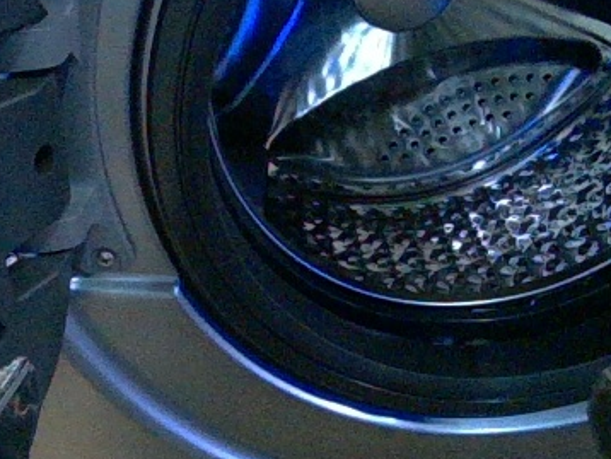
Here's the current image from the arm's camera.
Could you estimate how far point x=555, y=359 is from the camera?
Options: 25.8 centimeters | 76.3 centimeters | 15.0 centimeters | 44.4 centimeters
44.4 centimeters
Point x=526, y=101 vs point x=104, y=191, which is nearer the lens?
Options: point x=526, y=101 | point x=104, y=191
point x=104, y=191
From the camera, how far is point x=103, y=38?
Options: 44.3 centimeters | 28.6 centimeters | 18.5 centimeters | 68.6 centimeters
28.6 centimeters
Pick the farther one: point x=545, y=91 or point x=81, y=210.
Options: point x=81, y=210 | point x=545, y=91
point x=545, y=91
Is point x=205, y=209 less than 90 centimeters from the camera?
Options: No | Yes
Yes
